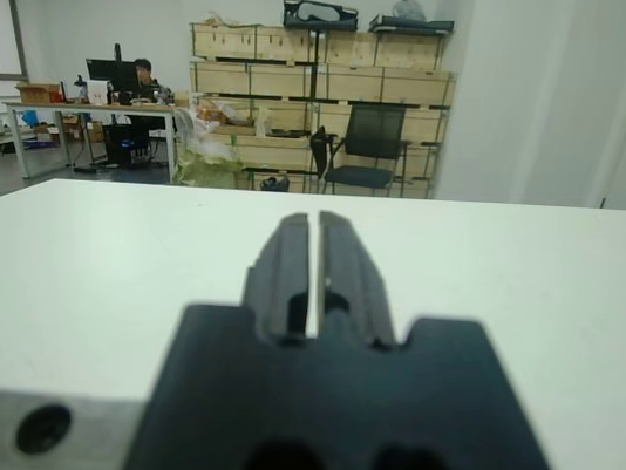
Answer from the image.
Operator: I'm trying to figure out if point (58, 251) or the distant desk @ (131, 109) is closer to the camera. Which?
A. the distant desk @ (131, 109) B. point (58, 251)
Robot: B. point (58, 251)
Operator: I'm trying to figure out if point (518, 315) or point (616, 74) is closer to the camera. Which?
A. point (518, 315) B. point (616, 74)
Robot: A. point (518, 315)
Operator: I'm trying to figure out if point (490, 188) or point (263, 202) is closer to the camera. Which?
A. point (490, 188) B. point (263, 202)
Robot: B. point (263, 202)
